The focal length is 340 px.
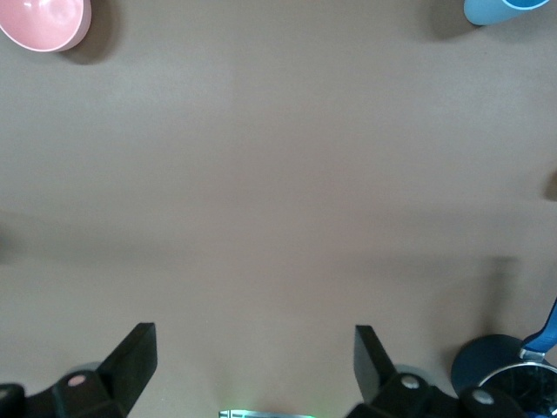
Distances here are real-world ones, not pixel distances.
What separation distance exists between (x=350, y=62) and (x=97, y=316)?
2.094 feet

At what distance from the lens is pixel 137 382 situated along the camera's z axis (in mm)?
130

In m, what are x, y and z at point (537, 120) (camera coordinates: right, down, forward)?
(0.394, -0.138, 0.512)

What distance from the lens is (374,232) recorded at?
1.863 ft

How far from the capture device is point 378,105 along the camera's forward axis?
52.0cm

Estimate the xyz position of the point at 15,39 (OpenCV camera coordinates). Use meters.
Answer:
(-0.383, -0.246, 0.483)

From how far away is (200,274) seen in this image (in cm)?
60.4

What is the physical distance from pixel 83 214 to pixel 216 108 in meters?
0.303

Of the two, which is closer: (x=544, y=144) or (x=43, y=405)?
(x=43, y=405)

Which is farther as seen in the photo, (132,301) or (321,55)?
(132,301)

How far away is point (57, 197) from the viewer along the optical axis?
0.585 m

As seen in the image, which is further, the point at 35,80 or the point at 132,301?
the point at 132,301

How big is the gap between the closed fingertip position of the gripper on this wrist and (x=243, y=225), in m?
0.418

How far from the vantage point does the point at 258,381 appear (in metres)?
0.652

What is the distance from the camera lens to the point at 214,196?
1.866ft

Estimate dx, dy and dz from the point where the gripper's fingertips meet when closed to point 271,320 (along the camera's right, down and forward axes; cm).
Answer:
(-0.5, 14.1, 45.4)

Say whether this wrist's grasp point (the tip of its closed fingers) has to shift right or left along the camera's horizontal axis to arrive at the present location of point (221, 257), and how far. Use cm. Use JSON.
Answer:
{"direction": "left", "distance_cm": 9.3}

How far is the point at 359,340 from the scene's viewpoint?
0.138 metres

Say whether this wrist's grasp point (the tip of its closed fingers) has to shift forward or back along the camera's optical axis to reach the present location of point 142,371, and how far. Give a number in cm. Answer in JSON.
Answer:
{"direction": "back", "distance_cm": 2.9}

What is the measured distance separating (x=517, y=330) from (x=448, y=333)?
0.120m

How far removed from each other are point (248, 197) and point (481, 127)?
384 millimetres

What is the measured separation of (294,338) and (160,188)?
1.187 ft

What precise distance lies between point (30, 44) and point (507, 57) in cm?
70.6

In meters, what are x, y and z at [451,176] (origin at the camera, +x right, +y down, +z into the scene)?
(0.274, -0.055, 0.539)

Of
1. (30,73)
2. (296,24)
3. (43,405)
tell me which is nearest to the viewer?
(43,405)

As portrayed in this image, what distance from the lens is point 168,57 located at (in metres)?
0.521

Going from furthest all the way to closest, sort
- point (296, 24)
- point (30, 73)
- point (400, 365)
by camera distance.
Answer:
1. point (400, 365)
2. point (30, 73)
3. point (296, 24)
